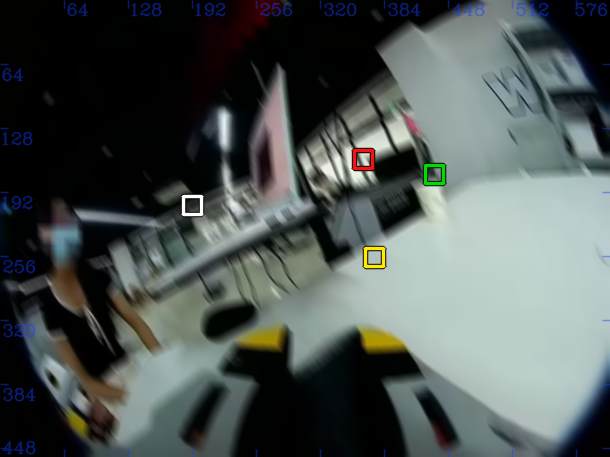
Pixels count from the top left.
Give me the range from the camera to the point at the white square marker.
around 5.68 m

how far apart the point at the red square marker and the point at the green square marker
around 2.14 m

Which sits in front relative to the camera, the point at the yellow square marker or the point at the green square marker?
the point at the yellow square marker

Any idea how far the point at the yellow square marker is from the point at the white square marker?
around 6.89 m

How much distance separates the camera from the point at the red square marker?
around 3.97 m

